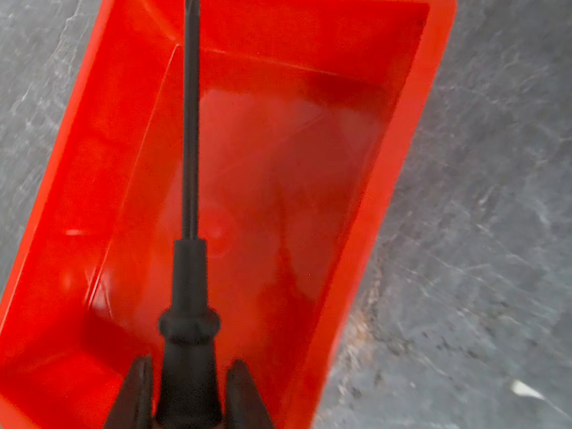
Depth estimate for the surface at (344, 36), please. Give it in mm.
142 millimetres

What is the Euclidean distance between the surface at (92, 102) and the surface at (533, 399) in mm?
210 millimetres

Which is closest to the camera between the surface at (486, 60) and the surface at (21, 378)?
the surface at (21, 378)

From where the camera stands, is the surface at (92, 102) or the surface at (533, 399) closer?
the surface at (92, 102)

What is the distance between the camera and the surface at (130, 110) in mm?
165 millimetres

